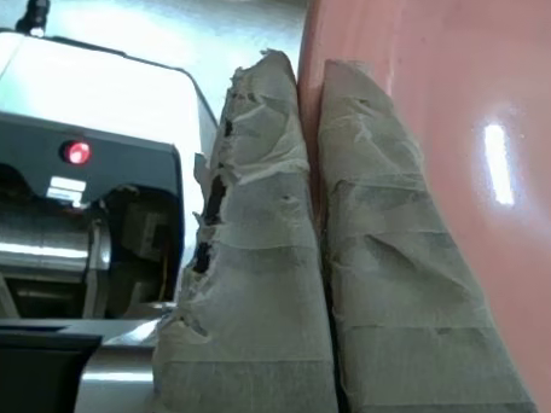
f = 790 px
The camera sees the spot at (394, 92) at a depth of 16.0 centimetres.
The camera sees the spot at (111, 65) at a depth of 89.8 centimetres.
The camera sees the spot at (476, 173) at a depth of 17.2 centimetres.
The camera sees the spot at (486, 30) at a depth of 16.8 centimetres.
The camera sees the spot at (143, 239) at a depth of 103.8 centimetres.
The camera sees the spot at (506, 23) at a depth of 16.9 centimetres.
